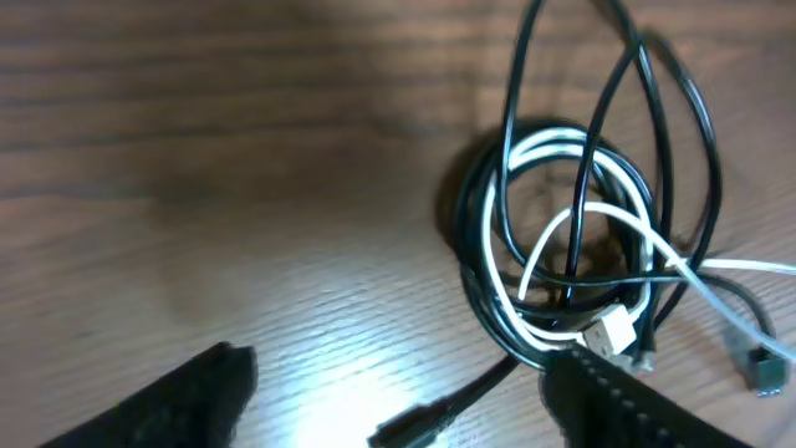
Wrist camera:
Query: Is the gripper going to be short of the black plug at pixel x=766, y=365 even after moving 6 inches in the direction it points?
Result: No
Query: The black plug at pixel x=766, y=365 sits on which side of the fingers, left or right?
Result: right
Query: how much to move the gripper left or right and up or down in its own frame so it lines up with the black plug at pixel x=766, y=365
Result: Right: 7.4 inches and down: 3.2 inches
